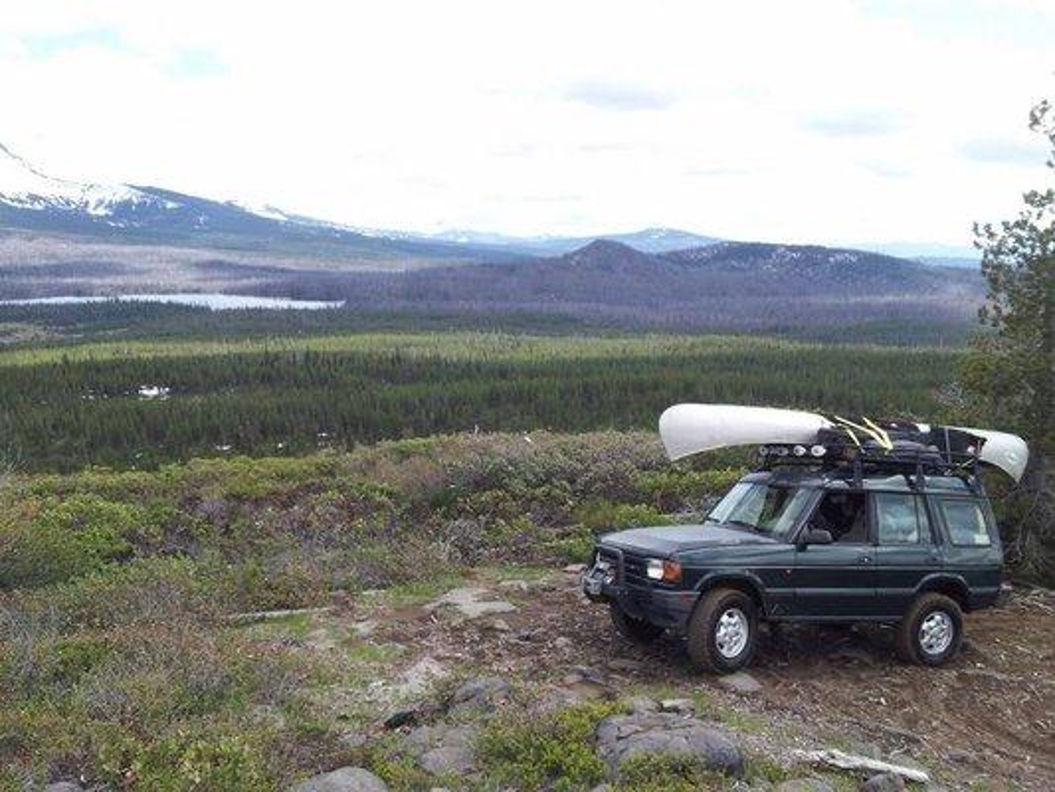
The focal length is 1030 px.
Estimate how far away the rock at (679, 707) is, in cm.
917.2
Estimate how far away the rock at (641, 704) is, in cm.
910.5
